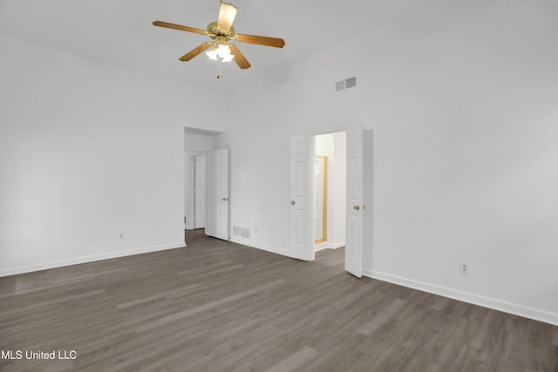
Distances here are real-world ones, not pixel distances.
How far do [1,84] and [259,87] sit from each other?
4161 mm

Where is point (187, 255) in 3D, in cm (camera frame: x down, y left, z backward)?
(133, 173, -534)

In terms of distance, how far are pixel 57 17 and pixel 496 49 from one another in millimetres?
5405

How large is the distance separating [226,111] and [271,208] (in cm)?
275

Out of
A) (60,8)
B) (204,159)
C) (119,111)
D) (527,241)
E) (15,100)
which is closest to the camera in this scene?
(527,241)

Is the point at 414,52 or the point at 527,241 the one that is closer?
the point at 527,241

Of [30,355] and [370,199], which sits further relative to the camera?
[370,199]

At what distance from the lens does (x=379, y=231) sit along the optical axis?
13.3 ft

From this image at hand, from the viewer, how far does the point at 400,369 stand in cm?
204

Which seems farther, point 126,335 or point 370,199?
point 370,199

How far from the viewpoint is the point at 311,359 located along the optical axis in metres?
2.17

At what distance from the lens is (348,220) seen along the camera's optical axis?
4.30 m

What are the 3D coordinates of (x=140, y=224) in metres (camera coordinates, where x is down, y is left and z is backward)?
(0.76, 2.72, -5.52)

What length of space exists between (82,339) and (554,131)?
15.9ft

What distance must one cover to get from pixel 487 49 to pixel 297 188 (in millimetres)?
3231

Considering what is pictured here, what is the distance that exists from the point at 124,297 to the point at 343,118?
3957 millimetres

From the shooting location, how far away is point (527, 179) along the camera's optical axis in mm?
2918

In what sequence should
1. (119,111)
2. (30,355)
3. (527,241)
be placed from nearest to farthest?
1. (30,355)
2. (527,241)
3. (119,111)

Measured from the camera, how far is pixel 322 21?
3.83m

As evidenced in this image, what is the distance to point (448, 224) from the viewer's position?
3430 mm

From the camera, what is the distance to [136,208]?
5.46 m

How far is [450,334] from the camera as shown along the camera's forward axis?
2.53 meters

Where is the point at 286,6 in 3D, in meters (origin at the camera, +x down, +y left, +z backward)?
(-2.22, -0.09, -3.46)
